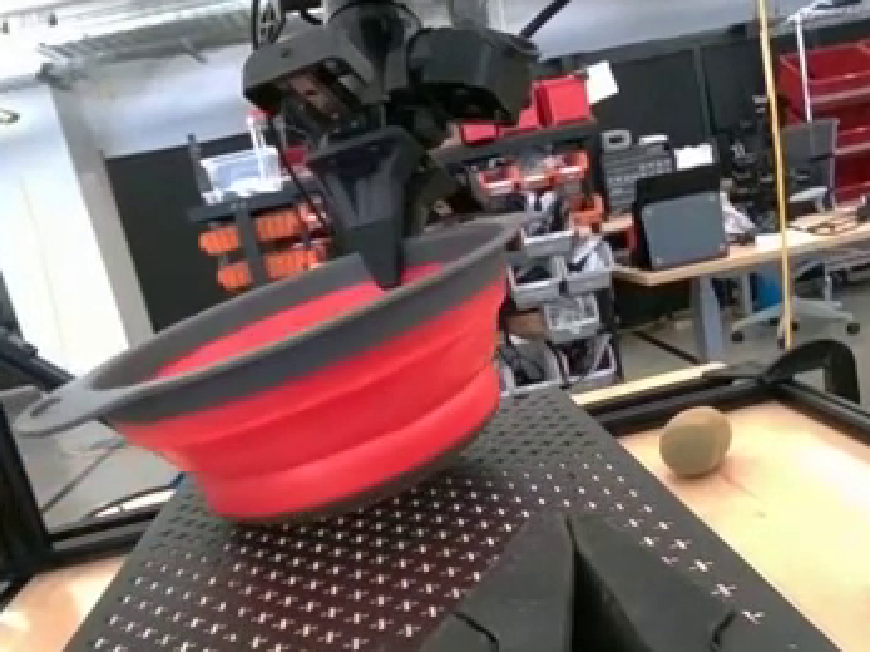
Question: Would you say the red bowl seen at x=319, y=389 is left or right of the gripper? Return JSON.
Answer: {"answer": "left"}

